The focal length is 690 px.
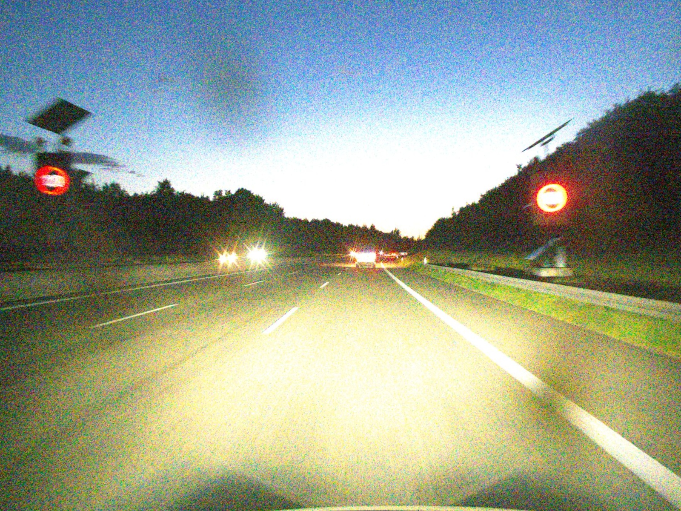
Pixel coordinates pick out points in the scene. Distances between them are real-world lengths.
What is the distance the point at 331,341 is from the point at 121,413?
5.73m

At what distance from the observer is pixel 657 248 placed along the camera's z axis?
2349cm

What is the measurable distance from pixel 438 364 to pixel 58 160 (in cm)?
2072

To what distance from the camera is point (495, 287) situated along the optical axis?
2612 centimetres

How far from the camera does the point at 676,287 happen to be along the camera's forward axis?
18.9 meters

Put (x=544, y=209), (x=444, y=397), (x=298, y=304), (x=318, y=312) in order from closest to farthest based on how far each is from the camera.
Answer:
(x=444, y=397) < (x=318, y=312) < (x=298, y=304) < (x=544, y=209)

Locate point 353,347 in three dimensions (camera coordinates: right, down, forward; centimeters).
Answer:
(22, 147, 1145)

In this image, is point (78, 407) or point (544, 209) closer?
point (78, 407)

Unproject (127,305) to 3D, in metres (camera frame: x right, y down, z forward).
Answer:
(-6.00, 1.33, 19.73)

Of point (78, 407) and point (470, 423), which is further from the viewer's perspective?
point (78, 407)

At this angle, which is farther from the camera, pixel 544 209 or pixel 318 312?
pixel 544 209

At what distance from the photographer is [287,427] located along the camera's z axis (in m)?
6.10

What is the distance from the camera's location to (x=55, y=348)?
11.0 metres

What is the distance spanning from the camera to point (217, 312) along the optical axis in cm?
1769

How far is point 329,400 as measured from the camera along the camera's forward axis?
7318 millimetres

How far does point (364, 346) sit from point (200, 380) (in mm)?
3738

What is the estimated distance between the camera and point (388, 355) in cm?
1041

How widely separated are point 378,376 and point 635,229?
22568mm

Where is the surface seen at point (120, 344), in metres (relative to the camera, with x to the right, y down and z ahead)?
(-3.60, 1.39, 11.45)

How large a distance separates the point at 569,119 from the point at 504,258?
62.1 ft

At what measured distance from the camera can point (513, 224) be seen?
5962cm

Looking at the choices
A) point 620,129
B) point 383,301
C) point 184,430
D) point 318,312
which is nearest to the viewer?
point 184,430

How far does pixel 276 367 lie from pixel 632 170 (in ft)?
134
